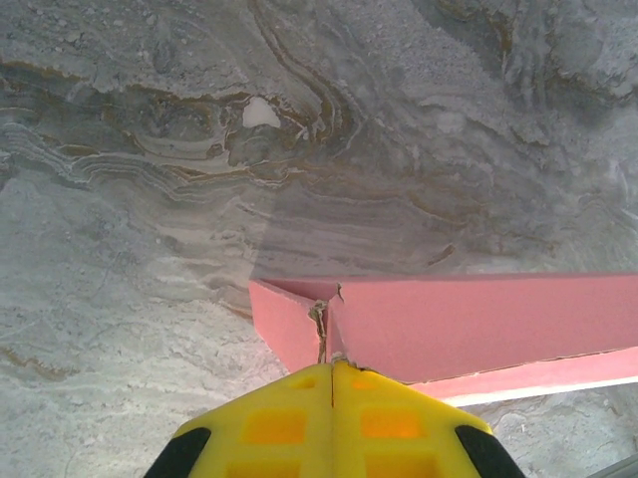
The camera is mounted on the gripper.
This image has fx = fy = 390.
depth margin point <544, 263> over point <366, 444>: 24.2 cm
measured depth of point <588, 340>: 12.0 cm
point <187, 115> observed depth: 20.9 cm
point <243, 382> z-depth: 21.7 cm
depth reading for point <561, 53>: 31.0 cm
